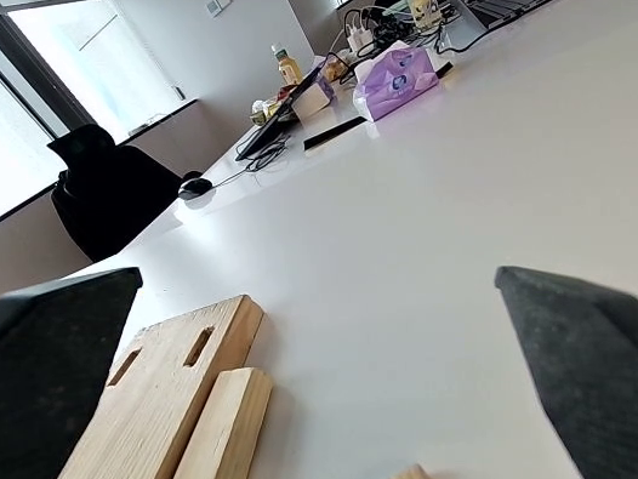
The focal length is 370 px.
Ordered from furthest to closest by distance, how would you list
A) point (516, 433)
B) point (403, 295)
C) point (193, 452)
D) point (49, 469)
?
point (403, 295)
point (193, 452)
point (516, 433)
point (49, 469)

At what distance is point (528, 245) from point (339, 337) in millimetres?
133

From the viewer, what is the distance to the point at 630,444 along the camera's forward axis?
49 millimetres

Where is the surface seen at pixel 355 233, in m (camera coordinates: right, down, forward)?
(0.035, -0.006, 0.351)

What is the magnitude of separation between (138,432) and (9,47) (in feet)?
7.568

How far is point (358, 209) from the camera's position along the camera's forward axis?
15.34 inches

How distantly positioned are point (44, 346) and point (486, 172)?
0.327m

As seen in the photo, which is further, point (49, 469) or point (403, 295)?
point (403, 295)

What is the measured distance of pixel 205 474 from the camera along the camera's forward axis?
18.2 centimetres

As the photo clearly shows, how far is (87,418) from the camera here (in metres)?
0.072

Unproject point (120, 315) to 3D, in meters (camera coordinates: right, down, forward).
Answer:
(-0.044, 0.017, 0.083)

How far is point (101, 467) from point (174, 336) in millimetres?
108

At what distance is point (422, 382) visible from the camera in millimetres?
185

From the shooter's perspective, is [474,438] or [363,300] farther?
[363,300]

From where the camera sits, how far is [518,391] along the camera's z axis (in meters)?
0.157

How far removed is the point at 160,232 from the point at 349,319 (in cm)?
64.1

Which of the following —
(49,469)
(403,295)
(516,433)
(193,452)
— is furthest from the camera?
(403,295)

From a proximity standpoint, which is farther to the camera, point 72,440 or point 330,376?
point 330,376

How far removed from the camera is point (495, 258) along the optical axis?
0.753ft

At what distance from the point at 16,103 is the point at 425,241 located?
2.268m

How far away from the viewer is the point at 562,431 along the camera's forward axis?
65mm

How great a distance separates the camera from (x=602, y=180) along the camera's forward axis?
0.236 meters

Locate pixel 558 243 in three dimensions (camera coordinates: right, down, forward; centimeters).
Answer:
(14.1, 0.2, 21.3)
